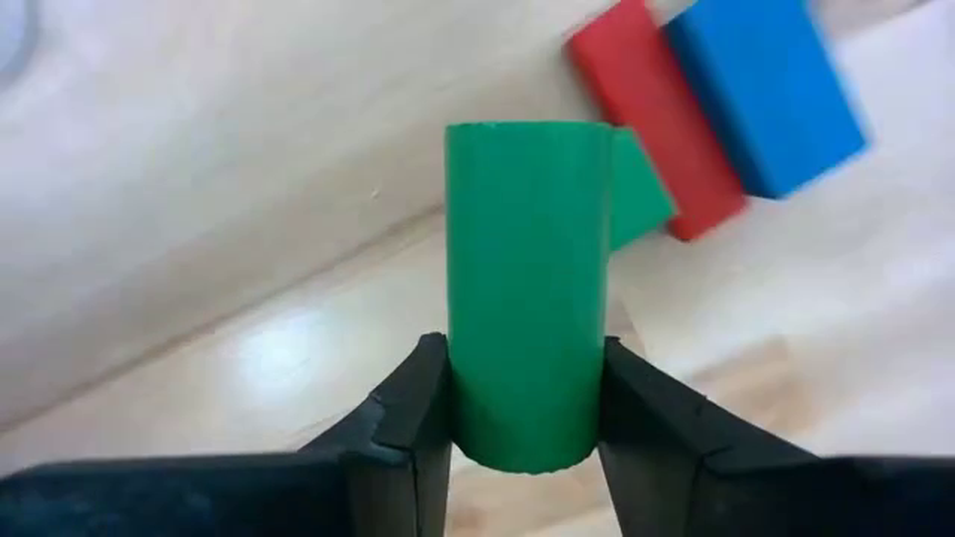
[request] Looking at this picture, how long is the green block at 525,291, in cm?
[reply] 5.9
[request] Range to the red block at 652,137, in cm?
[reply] 14.7
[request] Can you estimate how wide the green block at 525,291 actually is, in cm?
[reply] 2.7
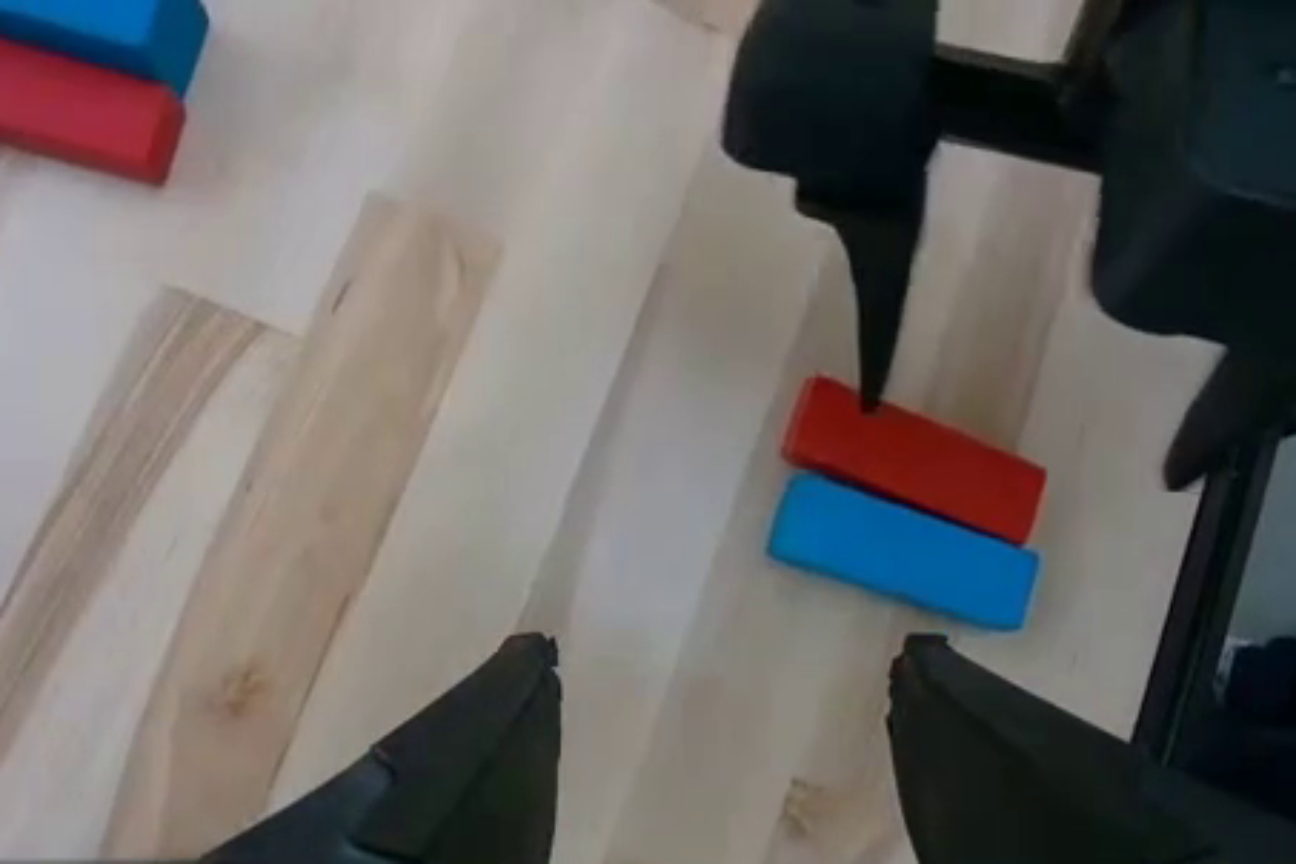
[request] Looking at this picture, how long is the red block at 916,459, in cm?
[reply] 7.8
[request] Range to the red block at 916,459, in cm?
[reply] 27.0
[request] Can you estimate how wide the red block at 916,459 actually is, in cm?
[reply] 2.7
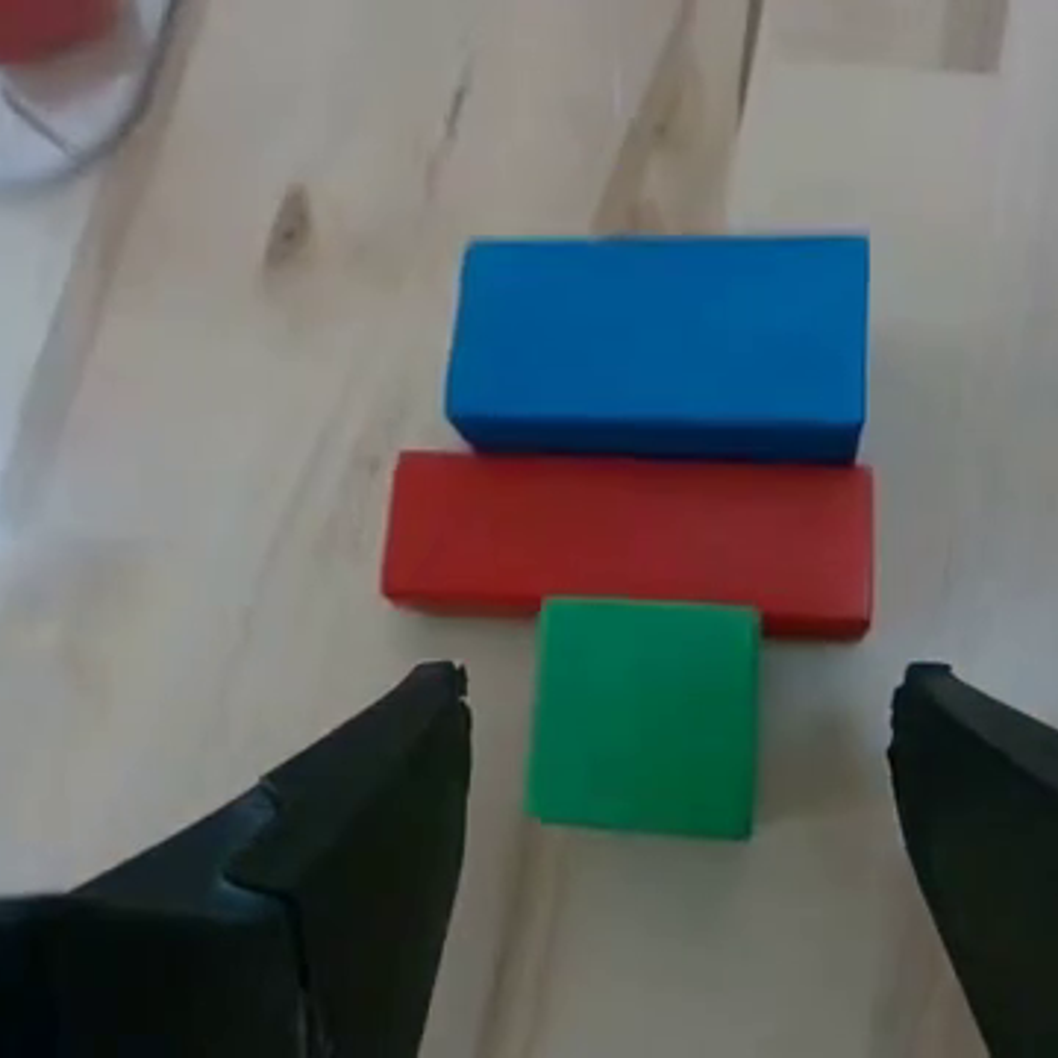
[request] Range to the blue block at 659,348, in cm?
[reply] 13.5
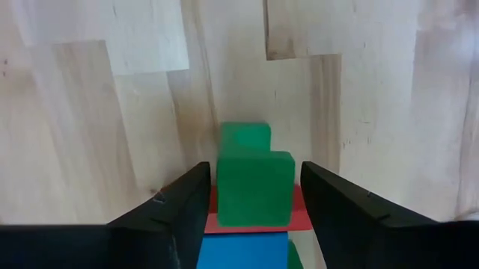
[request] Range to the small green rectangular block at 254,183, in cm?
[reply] 9.2
